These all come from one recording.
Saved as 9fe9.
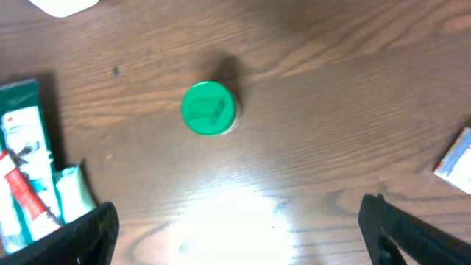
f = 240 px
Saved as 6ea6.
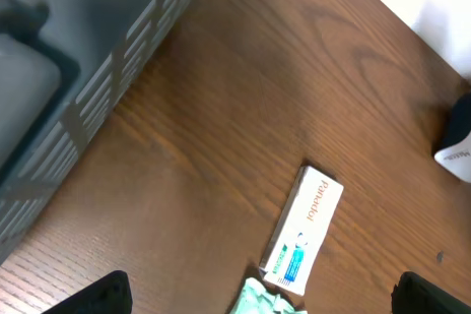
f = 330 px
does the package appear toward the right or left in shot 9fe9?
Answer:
Right
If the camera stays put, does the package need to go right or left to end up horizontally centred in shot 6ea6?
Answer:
Left
